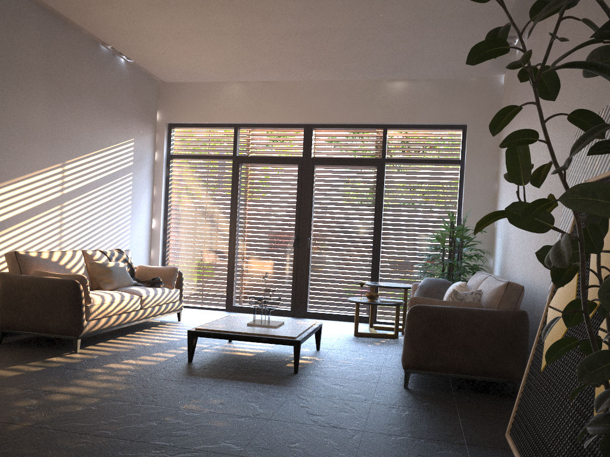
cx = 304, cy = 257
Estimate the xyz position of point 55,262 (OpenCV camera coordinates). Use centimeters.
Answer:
(-259, 5, 547)

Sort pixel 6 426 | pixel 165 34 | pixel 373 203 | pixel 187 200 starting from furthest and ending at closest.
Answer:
1. pixel 187 200
2. pixel 373 203
3. pixel 165 34
4. pixel 6 426

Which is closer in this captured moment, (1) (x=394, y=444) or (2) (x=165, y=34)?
(1) (x=394, y=444)

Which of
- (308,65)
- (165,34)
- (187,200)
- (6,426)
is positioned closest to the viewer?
(6,426)

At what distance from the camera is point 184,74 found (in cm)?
744

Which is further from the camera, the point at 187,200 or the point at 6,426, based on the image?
the point at 187,200

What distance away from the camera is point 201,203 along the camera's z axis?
8351mm

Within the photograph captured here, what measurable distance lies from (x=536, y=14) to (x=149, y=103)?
277 inches

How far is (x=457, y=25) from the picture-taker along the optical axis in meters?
5.36

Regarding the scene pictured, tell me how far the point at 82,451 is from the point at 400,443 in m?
1.74

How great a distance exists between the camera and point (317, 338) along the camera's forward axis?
5.60 m

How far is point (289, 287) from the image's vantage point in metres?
8.07

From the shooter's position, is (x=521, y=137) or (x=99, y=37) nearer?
(x=521, y=137)

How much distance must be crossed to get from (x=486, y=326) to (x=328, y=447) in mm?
1799

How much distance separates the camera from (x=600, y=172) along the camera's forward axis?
9.73ft

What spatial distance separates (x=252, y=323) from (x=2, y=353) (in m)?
2.24

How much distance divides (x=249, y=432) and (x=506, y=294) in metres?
2.31

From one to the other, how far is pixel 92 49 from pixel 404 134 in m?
4.33

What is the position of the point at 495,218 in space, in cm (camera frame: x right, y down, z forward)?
(84, -17, 232)

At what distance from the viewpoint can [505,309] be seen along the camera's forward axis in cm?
417

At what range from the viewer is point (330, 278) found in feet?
26.0

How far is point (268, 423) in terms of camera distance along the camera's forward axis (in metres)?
3.29

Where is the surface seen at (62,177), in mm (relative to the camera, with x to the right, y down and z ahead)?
(-2844, -944, 6179)
